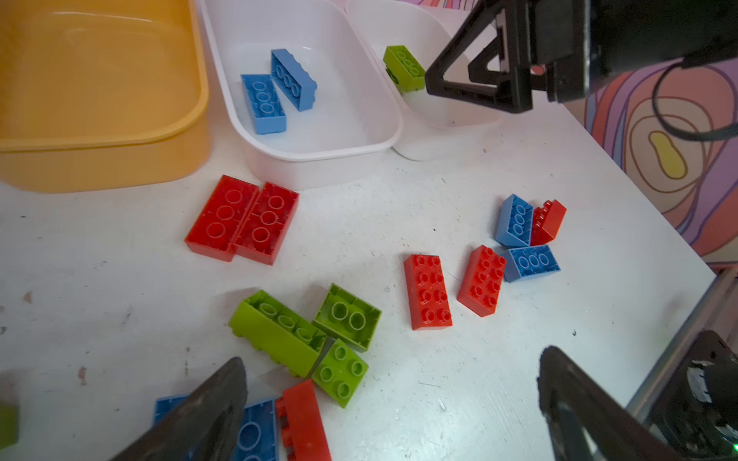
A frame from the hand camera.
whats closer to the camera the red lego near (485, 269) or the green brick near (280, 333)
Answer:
The green brick.
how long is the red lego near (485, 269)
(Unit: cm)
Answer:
6.4 centimetres.
